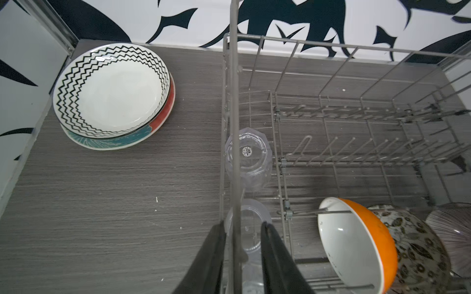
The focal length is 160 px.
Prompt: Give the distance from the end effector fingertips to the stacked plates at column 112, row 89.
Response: 0.416 meters

